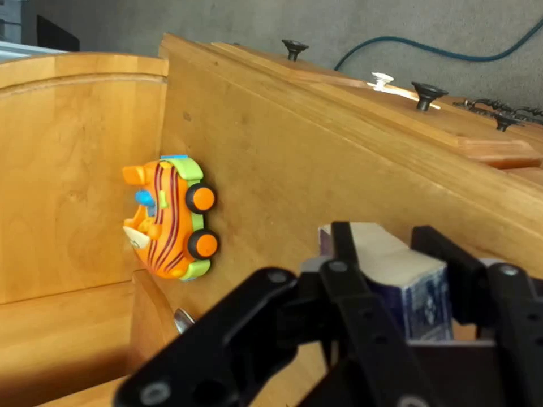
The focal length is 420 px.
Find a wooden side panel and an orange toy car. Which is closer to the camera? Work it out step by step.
Wooden side panel: pixel (54, 186), depth ≈ 43.1 cm
Orange toy car: pixel (172, 223), depth ≈ 37.6 cm
Comparison: 37.6 < 43.1
Answer: orange toy car
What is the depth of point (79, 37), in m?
3.522
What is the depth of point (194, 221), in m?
0.394
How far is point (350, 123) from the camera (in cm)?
26.4
